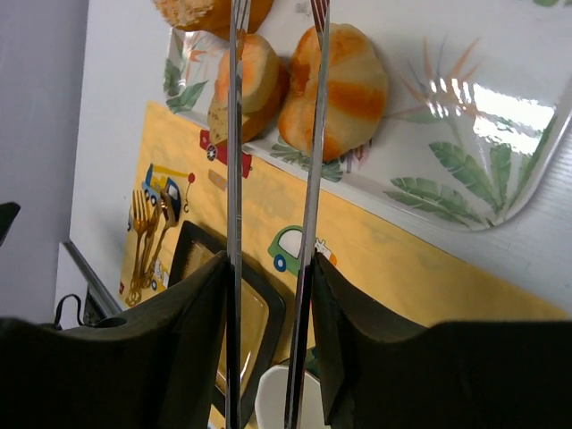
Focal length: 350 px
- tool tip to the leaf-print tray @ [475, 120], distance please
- 18.4 cm
